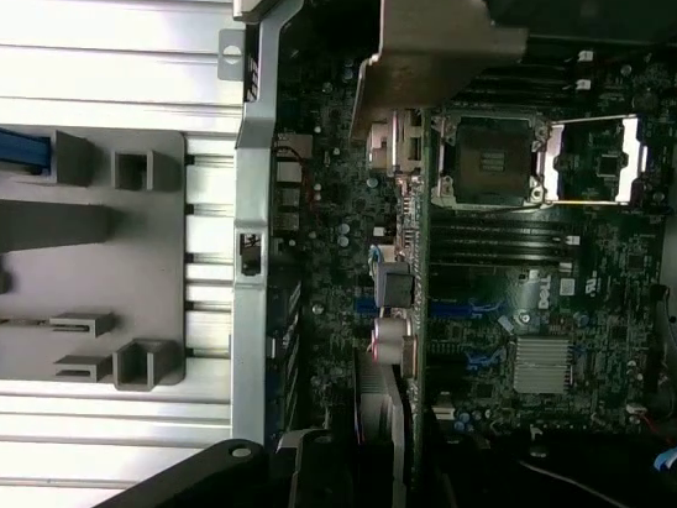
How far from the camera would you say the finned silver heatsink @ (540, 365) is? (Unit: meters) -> The depth is 0.381 m.
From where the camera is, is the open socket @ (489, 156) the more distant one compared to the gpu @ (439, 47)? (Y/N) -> Y
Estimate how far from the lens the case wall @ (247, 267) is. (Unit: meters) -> It's roughly 0.231 m from the lens.
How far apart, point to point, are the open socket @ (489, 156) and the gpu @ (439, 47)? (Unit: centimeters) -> Somewhere around 31.0 cm.
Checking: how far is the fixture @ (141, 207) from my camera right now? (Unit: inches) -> Close to 15.4 in.
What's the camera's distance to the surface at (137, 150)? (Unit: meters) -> 0.390 m or so.
